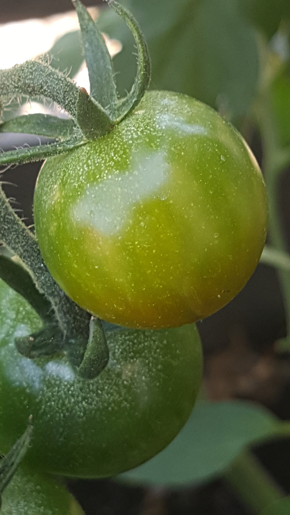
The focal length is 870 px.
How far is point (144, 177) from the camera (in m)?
0.10
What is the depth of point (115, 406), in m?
0.12
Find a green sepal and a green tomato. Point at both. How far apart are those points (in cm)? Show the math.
Green sepal: at (95, 352), depth ≈ 10.9 cm
Green tomato: at (153, 214), depth ≈ 9.7 cm
Difference in the image plane ≈ 1.8 cm
Depth difference = 10.9 − 9.7 = 1.2 cm
Distance = √(difference in the image plane² + depth difference²) = √(1.8² + 1.2²) = 2.2 cm
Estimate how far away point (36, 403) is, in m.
0.12
